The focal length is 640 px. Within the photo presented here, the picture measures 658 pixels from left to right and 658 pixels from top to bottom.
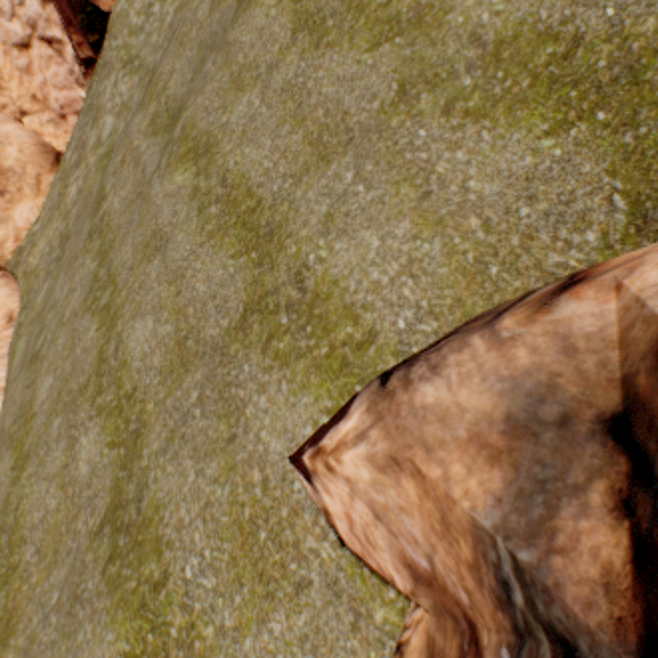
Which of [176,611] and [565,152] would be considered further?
[176,611]

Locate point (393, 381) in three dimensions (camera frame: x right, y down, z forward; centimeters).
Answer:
(45, 35, 477)

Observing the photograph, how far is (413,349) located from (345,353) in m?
0.69

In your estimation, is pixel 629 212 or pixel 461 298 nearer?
pixel 629 212

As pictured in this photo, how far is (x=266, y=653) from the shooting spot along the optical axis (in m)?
5.57

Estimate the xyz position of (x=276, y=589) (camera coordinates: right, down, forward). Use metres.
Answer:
(-0.46, 2.10, 5.62)

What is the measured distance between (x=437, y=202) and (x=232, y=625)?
4.14 meters

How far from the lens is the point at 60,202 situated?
25.8 metres

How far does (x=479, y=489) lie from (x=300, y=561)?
7.51ft

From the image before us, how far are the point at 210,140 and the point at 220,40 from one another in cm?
293

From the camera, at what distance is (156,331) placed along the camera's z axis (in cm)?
893

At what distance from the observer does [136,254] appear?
10878 mm

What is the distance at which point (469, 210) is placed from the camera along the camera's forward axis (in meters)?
5.71

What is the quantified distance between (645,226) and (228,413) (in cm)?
426

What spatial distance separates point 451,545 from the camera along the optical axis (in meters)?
4.13

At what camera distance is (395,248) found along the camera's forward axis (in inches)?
238

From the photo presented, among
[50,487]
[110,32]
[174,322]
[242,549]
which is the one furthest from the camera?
[110,32]

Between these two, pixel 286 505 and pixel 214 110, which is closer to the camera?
pixel 286 505

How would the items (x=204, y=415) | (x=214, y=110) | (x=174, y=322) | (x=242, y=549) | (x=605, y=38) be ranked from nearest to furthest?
(x=605, y=38) → (x=242, y=549) → (x=204, y=415) → (x=174, y=322) → (x=214, y=110)

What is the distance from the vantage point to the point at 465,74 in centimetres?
625

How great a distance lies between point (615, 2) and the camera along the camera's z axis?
508cm

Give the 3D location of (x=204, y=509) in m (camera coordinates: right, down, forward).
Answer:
(-1.22, 1.68, 6.36)

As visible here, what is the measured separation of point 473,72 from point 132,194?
903 cm
